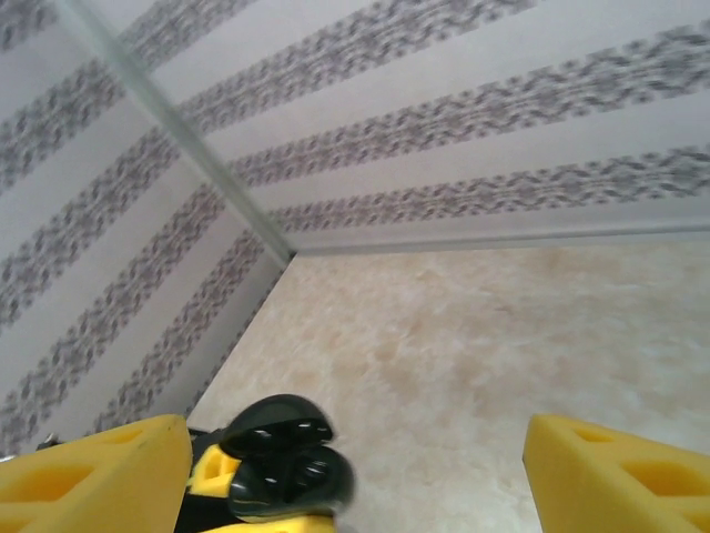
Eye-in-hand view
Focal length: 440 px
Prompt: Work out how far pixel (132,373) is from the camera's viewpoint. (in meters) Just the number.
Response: 0.775

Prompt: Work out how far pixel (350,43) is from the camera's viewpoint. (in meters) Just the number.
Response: 0.556

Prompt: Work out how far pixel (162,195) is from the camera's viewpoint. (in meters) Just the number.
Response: 0.817

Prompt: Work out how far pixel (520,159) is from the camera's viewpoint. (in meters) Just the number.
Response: 0.575

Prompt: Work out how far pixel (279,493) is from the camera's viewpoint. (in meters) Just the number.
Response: 0.157

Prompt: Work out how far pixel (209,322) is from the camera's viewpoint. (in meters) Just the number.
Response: 0.891

